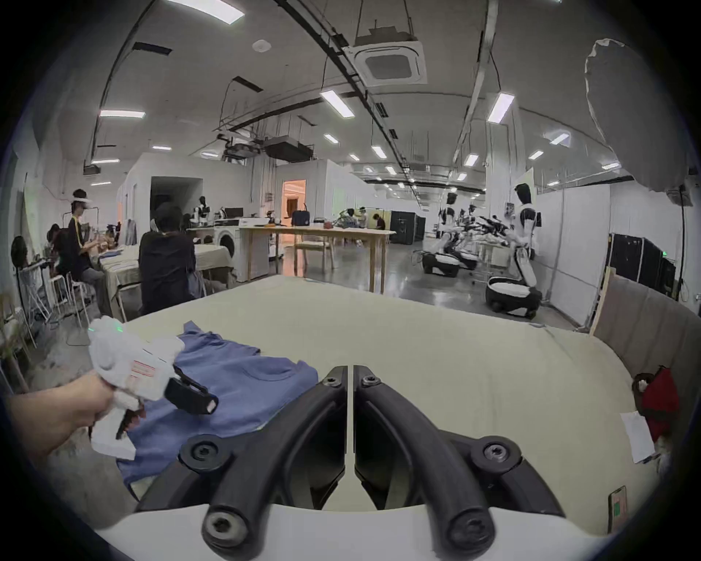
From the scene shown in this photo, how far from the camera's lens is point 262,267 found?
279.1 cm

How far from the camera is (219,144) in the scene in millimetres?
5320

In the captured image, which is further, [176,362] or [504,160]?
[504,160]

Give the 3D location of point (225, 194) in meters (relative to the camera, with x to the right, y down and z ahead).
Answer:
(-4.512, -3.126, 6.170)

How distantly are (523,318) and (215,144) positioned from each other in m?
9.153

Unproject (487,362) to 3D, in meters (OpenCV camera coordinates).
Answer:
(0.421, 0.251, 0.512)

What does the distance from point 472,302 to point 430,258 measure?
4.517 feet

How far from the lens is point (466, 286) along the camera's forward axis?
3.015 m

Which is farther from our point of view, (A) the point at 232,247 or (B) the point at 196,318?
(A) the point at 232,247

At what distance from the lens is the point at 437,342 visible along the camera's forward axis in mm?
639

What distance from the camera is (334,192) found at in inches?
282.47

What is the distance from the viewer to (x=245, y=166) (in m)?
6.589

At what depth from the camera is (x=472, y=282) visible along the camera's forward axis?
10.488 feet

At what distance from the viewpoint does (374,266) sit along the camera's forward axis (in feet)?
6.175

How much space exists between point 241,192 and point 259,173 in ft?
3.222

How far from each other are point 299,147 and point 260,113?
1797 mm

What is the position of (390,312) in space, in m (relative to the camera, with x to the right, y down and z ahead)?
(0.169, 0.134, 0.871)

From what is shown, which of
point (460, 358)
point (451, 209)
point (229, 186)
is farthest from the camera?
point (229, 186)

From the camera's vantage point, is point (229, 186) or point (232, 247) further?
point (229, 186)

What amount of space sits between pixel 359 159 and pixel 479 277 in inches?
261.49

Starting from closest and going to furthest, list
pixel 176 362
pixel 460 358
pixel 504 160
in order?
pixel 176 362 < pixel 460 358 < pixel 504 160

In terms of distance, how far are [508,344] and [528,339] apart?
0.451 feet

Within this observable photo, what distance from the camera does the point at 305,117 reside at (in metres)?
6.315
